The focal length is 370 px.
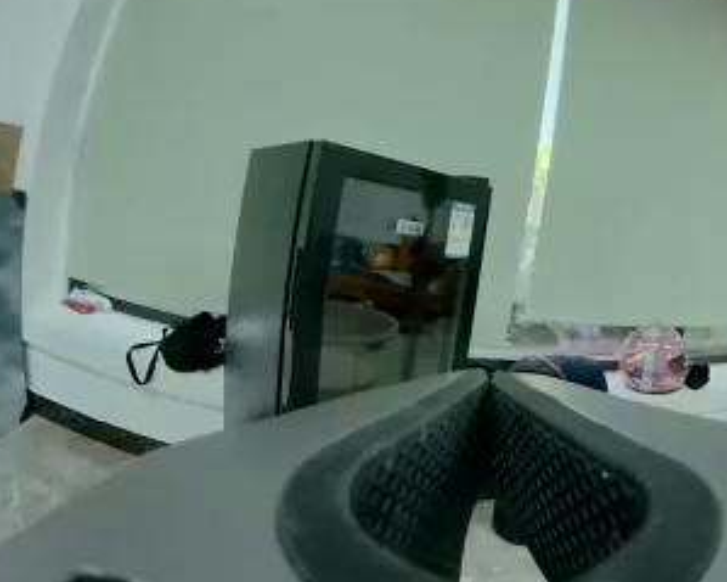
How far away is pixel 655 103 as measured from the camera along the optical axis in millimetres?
1077

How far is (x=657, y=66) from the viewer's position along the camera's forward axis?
103.6 cm

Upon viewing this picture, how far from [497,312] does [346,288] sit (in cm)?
91.1

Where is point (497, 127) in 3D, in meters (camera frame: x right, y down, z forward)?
(0.465, -0.582, 1.171)

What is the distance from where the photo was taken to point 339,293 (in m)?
0.58

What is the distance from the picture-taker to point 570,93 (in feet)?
3.63

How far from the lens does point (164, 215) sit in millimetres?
1321

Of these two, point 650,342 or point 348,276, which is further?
point 650,342

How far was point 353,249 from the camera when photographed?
0.58 m

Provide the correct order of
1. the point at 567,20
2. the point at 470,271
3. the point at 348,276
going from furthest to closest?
the point at 567,20
the point at 470,271
the point at 348,276

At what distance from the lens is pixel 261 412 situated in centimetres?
70.5

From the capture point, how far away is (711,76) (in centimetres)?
101.0

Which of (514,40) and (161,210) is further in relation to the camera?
(161,210)

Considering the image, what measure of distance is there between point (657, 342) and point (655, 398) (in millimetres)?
226

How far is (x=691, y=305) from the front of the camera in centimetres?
127.5

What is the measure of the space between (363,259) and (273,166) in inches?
9.93

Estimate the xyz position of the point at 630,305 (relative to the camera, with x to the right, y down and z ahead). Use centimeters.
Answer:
(108.5, 11.8, 128.7)

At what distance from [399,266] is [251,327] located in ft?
1.01

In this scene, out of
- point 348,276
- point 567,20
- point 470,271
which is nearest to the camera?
point 348,276

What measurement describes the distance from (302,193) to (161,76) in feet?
3.68

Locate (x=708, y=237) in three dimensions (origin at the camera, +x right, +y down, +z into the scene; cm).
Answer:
(154.8, -15.5, 119.5)

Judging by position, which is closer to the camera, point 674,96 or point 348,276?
point 348,276

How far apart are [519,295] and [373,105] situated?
884 mm
